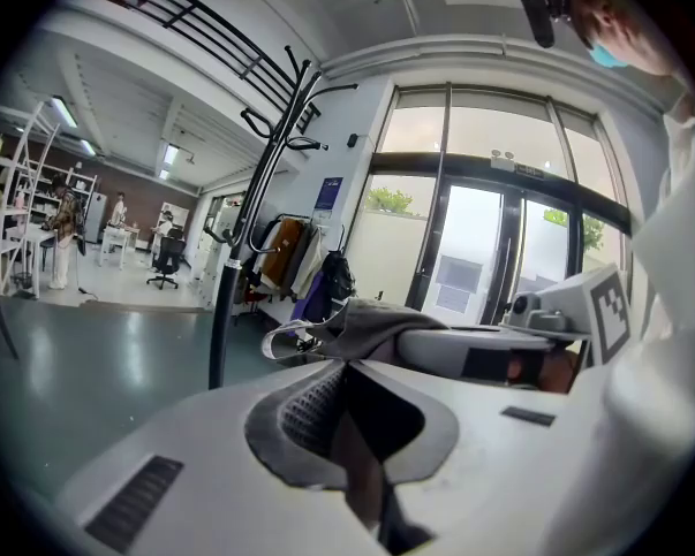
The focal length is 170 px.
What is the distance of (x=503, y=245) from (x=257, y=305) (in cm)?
310.7

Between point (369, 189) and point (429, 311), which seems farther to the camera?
point (369, 189)

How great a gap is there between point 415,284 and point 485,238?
2.861ft

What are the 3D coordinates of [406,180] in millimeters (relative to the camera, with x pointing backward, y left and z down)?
(-1903, -729, -1207)

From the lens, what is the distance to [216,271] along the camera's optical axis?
7.618 feet

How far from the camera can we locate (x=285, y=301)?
6.948 ft

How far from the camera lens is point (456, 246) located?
5.196ft

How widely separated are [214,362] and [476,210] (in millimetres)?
2301

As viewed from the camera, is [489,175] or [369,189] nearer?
[489,175]

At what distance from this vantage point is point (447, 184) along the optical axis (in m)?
1.655

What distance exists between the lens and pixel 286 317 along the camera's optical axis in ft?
6.837

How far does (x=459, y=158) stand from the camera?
153.7cm

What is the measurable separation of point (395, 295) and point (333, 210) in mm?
1206

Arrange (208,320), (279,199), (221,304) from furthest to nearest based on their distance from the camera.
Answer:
(279,199) > (208,320) > (221,304)

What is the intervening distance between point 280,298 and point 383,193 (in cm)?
178.5

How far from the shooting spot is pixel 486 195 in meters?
1.462

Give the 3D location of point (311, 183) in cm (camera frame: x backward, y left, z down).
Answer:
(-217.6, 49.1, -130.6)

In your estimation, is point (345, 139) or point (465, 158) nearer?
point (465, 158)

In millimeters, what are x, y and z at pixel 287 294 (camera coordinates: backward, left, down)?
(-1706, 610, 167)

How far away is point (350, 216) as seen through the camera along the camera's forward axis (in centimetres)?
204.5

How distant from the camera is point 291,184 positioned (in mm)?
2388

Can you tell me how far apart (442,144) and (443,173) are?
1.504 feet

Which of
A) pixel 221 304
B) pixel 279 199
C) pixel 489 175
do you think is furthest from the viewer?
pixel 279 199
